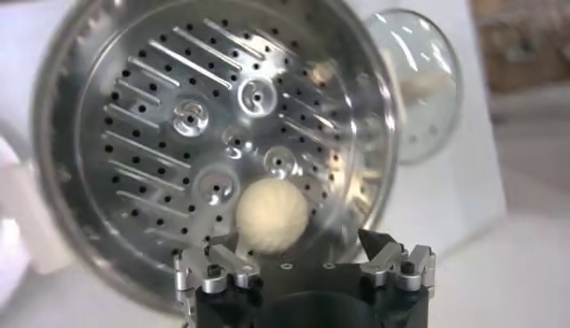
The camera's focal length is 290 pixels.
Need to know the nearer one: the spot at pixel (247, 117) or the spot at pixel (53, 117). spot at pixel (53, 117)
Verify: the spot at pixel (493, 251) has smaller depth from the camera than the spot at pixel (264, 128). no
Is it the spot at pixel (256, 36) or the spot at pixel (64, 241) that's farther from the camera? spot at pixel (256, 36)
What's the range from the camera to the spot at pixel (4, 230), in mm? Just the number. 344
